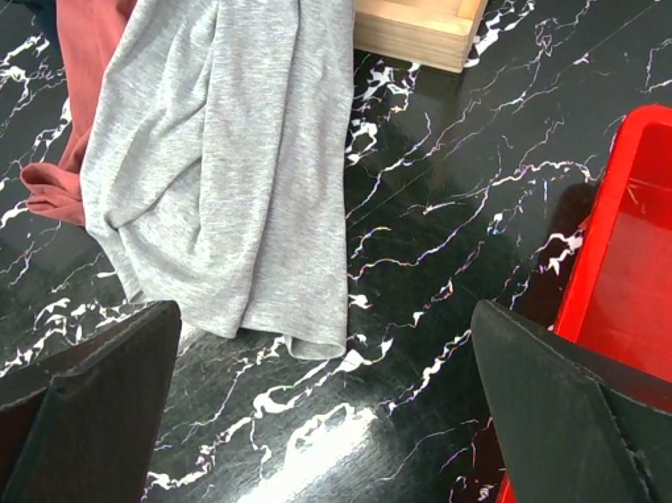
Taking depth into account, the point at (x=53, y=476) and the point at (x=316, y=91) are 39.2 centimeters apart.
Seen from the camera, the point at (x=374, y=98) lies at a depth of 46.2 centimeters.
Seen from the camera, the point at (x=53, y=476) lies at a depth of 8.2 centimeters.
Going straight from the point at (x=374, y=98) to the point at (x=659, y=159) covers 23.0 centimeters.
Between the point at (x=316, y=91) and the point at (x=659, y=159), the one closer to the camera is the point at (x=659, y=159).
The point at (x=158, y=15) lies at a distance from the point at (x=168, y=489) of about 36.7 centimeters.
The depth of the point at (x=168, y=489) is 40.2 centimeters.
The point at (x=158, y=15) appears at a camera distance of 38.8 centimeters.
